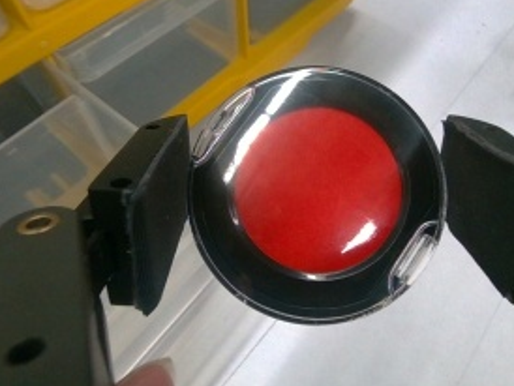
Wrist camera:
> Quick one: is the red disc under 7.4 cm wide? Reply YES or NO.
YES
